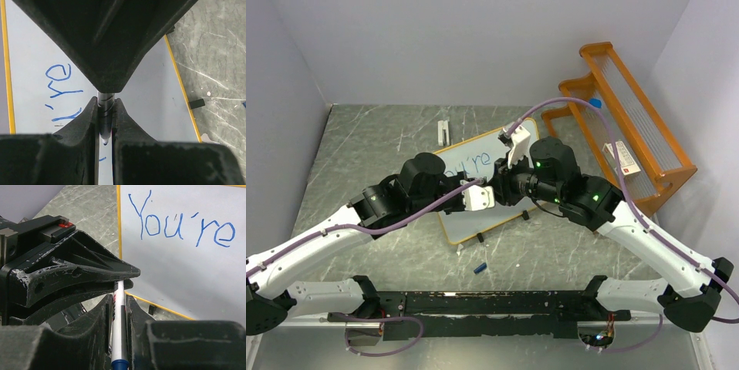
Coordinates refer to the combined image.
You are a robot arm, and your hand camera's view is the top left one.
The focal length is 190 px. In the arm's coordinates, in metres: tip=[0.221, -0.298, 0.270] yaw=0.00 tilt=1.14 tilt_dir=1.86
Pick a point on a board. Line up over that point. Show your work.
Board: at (142, 90)
Going straight down, the gripper lands at: (179, 107)
Error right in the picture ≈ -0.047 m
Error up in the picture ≈ 0.026 m
Picture right, in the arm's axes = (cos(yaw), sin(yaw)) = (cos(0.00), sin(0.00)) = (1.000, 0.000)
Picture up, in the arm's axes = (-sin(yaw), cos(yaw)) = (0.000, 1.000)
Move = error right · picture right + error up · picture up = -0.047 · (1.000, 0.000) + 0.026 · (0.000, 1.000) = (-0.047, 0.026) m
New position = tip + move = (0.221, -0.298) + (-0.047, 0.026) = (0.174, -0.272) m
Length of the move = √((-0.047)² + 0.026²) = 0.054 m
Lined up before moving (within 0.02 m)? 0.054 ≥ 0.02, so no
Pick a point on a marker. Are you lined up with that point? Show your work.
Marker: at (105, 119)
Going straight down, the gripper lands at: (179, 107)
Error right in the picture ≈ 0.026 m, ignoring height (the point only appears left of the landing spot because of the viewpoint)
Error up in the picture ≈ -0.013 m
Picture right, in the arm's axes = (cos(yaw), sin(yaw)) = (cos(0.00), sin(0.00)) = (1.000, 0.000)
Picture up, in the arm's axes = (-sin(yaw), cos(yaw)) = (0.000, 1.000)
Move = error right · picture right + error up · picture up = 0.026 · (1.000, 0.000) + (-0.013) · (0.000, 1.000) = (0.026, -0.013) m
New position = tip + move = (0.221, -0.298) + (0.026, -0.013) = (0.247, -0.311) m
Length of the move = √(0.026² + (-0.013)²) = 0.029 m
Lined up (within 0.02 m)? 0.029 ≥ 0.02, so no
